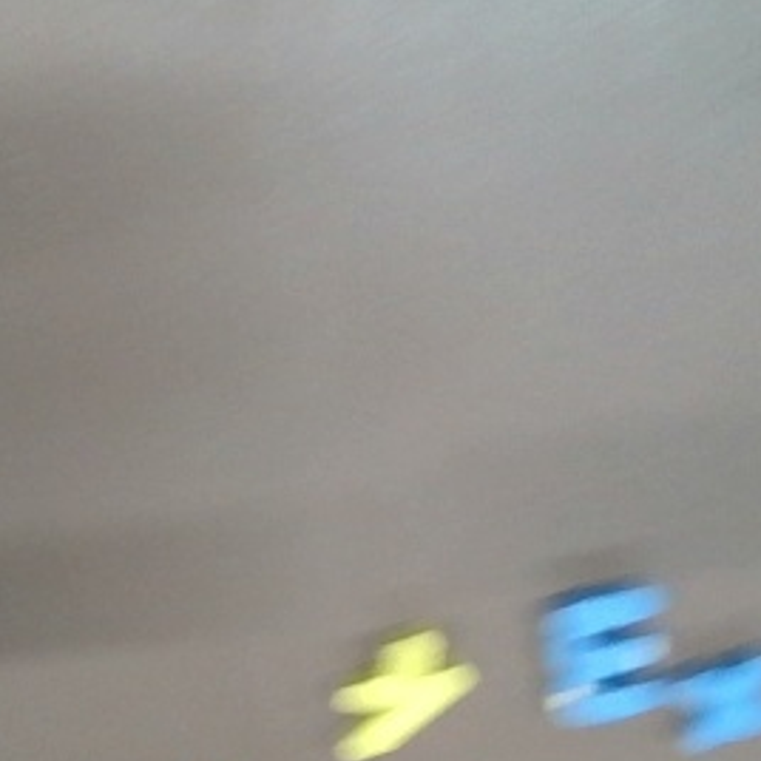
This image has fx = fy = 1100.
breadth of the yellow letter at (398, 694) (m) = 0.021
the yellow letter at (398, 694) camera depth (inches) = 11.1
